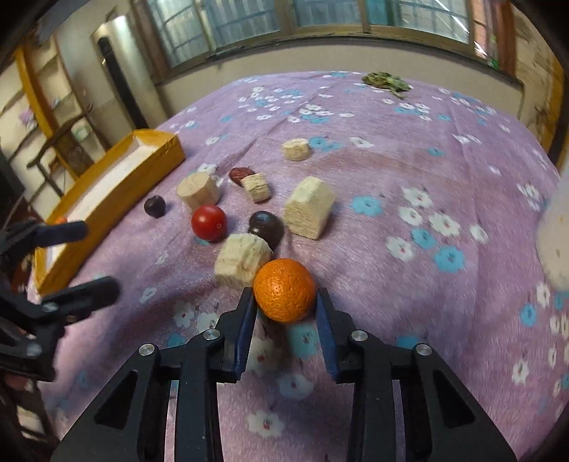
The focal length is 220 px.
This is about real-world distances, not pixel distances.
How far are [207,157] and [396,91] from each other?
0.385 meters

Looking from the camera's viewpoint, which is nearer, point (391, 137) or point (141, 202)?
point (391, 137)

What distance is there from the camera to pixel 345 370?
2.45 inches

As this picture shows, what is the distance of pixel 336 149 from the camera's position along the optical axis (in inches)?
8.36

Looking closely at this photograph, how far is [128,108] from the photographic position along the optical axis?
4.146 feet

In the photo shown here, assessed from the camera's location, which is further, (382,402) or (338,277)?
(338,277)

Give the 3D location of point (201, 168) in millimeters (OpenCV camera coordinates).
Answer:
(-92, -78, 227)

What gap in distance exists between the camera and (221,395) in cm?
10.0

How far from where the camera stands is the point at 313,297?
0.107m

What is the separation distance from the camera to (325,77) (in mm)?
437

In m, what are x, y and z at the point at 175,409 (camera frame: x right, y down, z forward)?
(-0.068, 0.109, 0.093)

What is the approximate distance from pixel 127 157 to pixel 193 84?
1.496 metres

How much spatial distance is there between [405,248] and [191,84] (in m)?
1.937

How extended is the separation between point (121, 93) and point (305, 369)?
2117 millimetres

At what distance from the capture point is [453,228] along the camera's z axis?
0.437ft

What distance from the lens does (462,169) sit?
16.7 cm

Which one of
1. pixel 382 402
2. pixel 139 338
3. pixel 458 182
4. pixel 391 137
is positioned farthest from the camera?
pixel 391 137

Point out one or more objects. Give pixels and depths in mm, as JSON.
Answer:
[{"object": "tray", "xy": [117, 192], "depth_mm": 217}]
